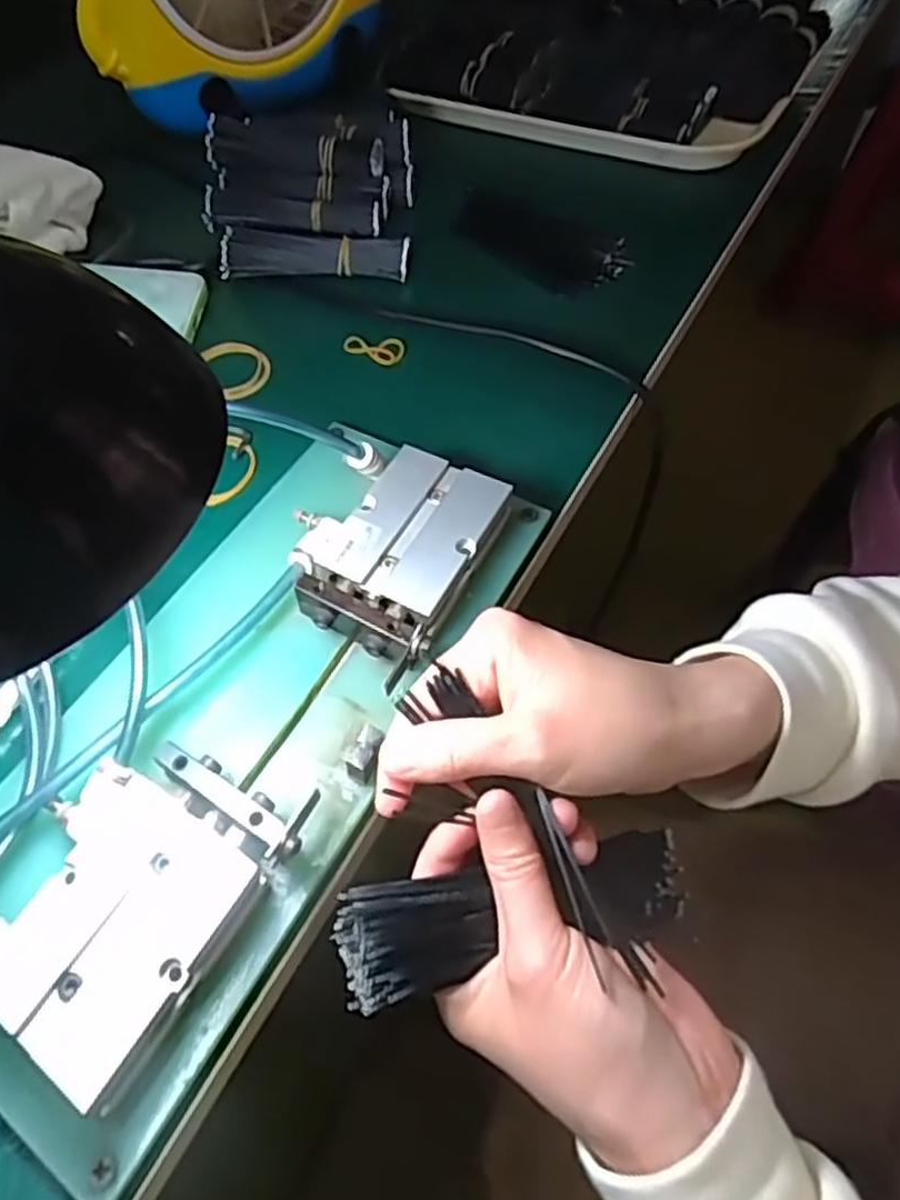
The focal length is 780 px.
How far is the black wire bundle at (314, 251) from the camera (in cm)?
48.3
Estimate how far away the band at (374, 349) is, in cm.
44.0
